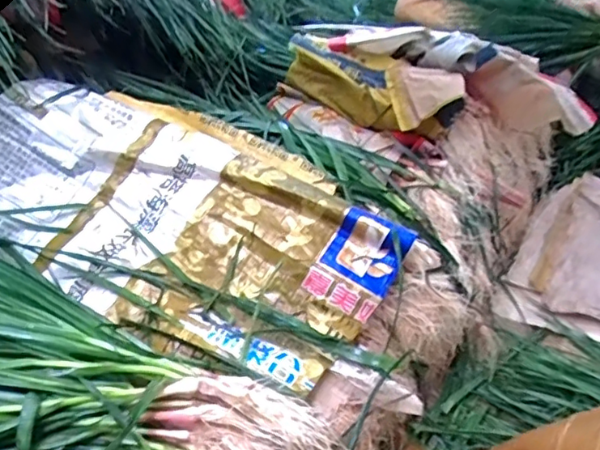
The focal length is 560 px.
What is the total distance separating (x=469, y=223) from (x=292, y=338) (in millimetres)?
415

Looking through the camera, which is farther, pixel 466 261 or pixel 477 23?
pixel 477 23

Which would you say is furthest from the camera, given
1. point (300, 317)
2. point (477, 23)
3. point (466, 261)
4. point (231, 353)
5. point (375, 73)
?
point (477, 23)

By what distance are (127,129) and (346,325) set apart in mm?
417

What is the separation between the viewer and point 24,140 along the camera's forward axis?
30.38 inches

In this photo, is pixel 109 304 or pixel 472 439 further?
pixel 472 439

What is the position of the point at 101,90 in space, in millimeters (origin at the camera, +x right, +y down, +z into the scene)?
(-340, -231, 944)

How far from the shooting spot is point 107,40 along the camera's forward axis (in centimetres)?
92.7

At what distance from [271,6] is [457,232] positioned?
0.791 metres

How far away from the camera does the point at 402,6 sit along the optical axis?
1.735 meters

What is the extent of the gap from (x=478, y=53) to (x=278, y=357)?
0.624 meters

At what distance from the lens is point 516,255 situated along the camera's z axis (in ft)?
4.344

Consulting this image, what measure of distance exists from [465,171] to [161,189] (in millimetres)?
533

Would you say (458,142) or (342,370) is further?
(458,142)

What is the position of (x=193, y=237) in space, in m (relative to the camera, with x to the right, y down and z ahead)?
(-0.144, 0.017, 0.753)

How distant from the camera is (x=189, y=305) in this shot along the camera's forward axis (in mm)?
670

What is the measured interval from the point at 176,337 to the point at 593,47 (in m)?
1.511

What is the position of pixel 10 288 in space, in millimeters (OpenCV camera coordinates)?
(-340, 75, 644)

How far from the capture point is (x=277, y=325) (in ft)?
2.265

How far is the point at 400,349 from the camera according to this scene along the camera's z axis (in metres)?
0.790

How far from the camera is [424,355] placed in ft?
2.609

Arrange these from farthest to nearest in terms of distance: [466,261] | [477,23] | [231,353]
[477,23] > [466,261] > [231,353]

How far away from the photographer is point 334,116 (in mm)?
1085
